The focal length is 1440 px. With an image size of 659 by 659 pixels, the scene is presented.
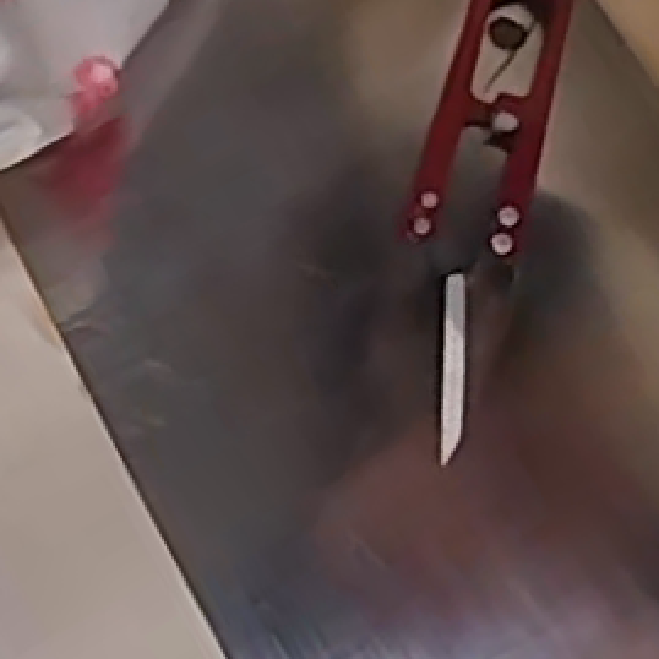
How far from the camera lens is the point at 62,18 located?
273 millimetres

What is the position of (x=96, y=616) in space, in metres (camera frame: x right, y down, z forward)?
(-0.043, 0.053, 0.271)

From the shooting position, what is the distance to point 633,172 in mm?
337

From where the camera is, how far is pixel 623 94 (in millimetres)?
336

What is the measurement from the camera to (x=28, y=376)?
28.1 cm

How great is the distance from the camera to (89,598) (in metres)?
0.27

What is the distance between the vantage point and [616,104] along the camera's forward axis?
33.6 cm

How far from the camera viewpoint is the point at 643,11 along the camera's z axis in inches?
13.14

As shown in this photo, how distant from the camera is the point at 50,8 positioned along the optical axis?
0.27 metres

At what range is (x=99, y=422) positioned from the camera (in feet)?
0.91
